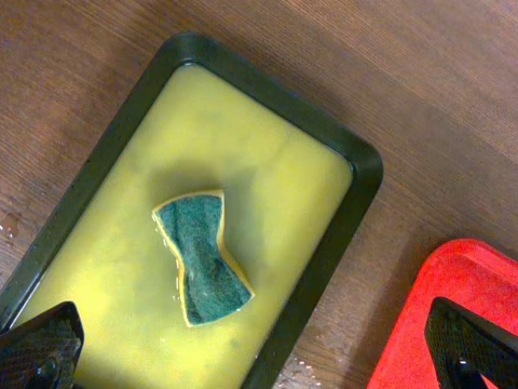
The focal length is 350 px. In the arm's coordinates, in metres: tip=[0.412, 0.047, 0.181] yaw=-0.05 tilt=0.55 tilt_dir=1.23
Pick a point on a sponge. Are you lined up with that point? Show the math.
Sponge: pixel (216, 291)
Where the gripper would land: (216, 258)
Offset right in the picture ≈ 0.000 m
Offset up in the picture ≈ -0.023 m
Picture right, in the arm's axes = (cos(yaw), sin(yaw)) = (cos(-0.05), sin(-0.05)) = (0.999, -0.050)
Picture up, in the arm's axes = (-sin(yaw), cos(yaw)) = (0.050, 0.999)
Move = offset right × picture right + offset up × picture up = 0.000 × (0.999, -0.050) + (-0.023) × (0.050, 0.999) = (-0.001, -0.023) m
Target = tip + move = (0.412, 0.047) + (-0.001, -0.023) = (0.411, 0.024) m
Distance to move = √((-0.001)² + (-0.023)²) = 0.023 m
Lined up (within 0.02 m)? 0.023 ≥ 0.02, so no
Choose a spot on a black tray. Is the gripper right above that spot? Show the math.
Black tray: pixel (189, 48)
Where the gripper would land: (216, 258)
Offset right in the picture ≈ -0.023 m
Offset up in the picture ≈ 0.155 m
Picture right, in the arm's axes = (cos(yaw), sin(yaw)) = (cos(-0.05), sin(-0.05)) = (0.999, -0.050)
Picture up, in the arm's axes = (-sin(yaw), cos(yaw)) = (0.050, 0.999)
Move = offset right × picture right + offset up × picture up = -0.023 × (0.999, -0.050) + 0.155 × (0.050, 0.999) = (-0.015, 0.156) m
Target = tip + move = (0.412, 0.047) + (-0.015, 0.156) = (0.397, 0.203) m
Distance to move = √((-0.015)² + 0.156²) = 0.157 m
Lined up (within 0.02 m)? 0.157 ≥ 0.02, so no
